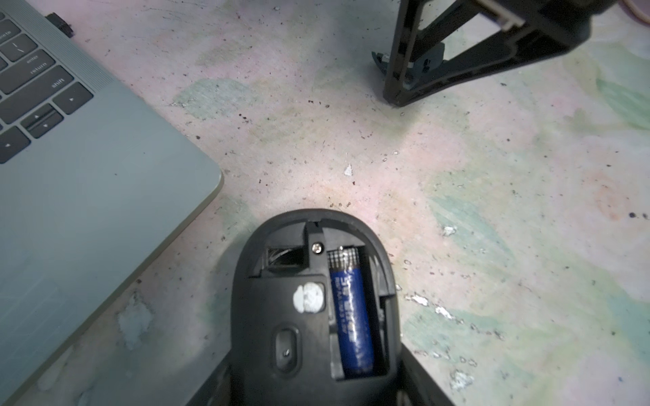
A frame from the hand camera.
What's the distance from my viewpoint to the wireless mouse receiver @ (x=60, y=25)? roughly 14.0cm
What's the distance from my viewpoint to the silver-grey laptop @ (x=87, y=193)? roughly 11.2cm
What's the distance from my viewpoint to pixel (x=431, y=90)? roughly 11.9cm
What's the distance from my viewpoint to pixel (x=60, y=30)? roughly 14.0cm
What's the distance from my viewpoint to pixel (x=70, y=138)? roughly 12.0cm
